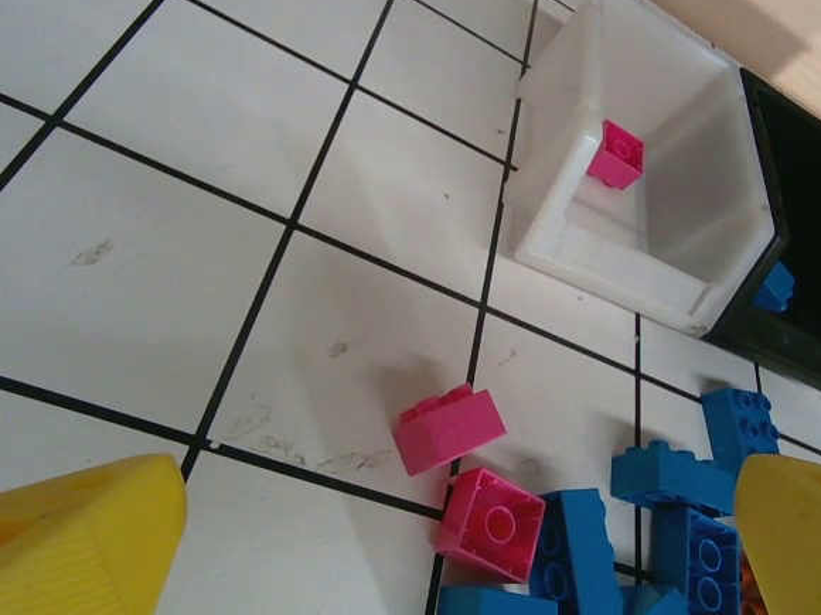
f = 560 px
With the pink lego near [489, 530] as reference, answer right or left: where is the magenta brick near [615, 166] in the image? right
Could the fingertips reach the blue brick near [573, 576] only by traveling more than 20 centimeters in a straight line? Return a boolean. false
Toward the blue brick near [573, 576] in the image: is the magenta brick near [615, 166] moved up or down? down
